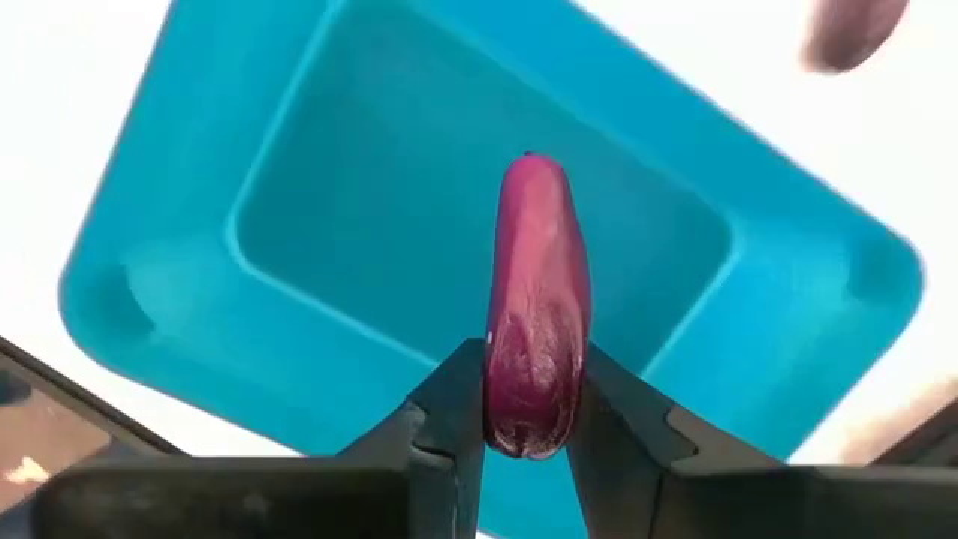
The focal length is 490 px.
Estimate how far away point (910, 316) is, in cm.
19.4
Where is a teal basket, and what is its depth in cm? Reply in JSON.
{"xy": [277, 277], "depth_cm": 17.9}
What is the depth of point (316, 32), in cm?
15.5
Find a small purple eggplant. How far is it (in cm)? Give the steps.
Position in the image: (541, 309)
Edge pixels: (527, 457), (553, 160)
Size in the image = sqrt((553 - 527)^2 + (457 - 160)^2) = 298 px
True size: about 5.8 cm
Depth = focal length * true size / size in the image = 490 * 5.8 / 298 = 9.5 cm
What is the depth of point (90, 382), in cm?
18.7
